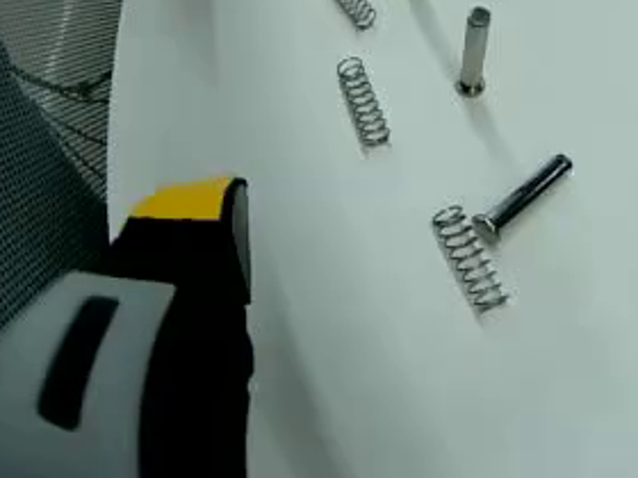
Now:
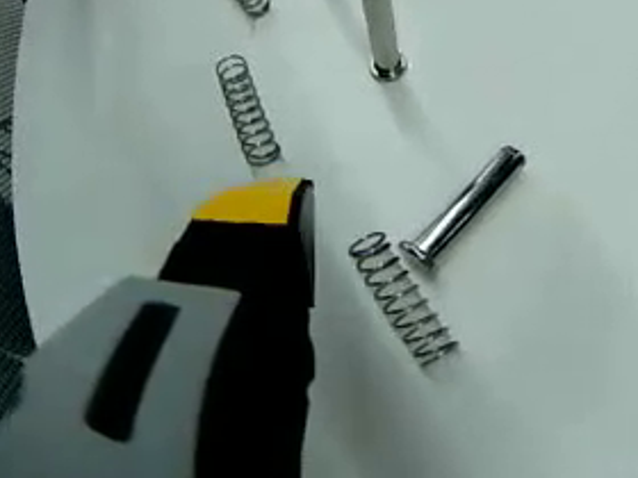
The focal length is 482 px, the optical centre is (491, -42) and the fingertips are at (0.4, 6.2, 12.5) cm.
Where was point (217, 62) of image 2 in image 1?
[338, 62]
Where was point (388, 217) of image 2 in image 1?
[464, 196]
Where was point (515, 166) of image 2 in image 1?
[565, 169]
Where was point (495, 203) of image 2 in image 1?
[547, 196]
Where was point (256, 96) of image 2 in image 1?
[372, 92]
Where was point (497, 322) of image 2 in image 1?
[543, 290]
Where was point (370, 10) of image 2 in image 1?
[470, 39]
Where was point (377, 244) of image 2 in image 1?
[455, 215]
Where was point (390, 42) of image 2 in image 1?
[478, 65]
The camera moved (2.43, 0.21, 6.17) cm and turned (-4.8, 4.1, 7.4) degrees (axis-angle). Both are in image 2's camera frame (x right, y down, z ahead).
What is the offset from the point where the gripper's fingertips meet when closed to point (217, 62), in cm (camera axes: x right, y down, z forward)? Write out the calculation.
In image 1: (338, 62)
Lens distortion: too large to triangulate
Estimated depth: about 20.4 cm
Right of the camera: about -13.4 cm
Down from the camera: about 5.1 cm
From the fingertips = (right, down, depth) - fingertips = (-13.4, 5.1, 20.4) - (0.4, 6.2, 12.5) = (-13.8, -1.1, 7.9) cm
Between the fingers? no
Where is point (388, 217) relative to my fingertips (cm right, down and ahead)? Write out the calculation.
In image 1: (464, 196)
Lens distortion: too large to triangulate
Estimated depth: about 16.0 cm
Right of the camera: about -3.9 cm
Down from the camera: about 9.8 cm
From the fingertips = (right, down, depth) - fingertips = (-3.9, 9.8, 16.0) - (0.4, 6.2, 12.5) = (-4.3, 3.6, 3.5) cm
Between the fingers? no
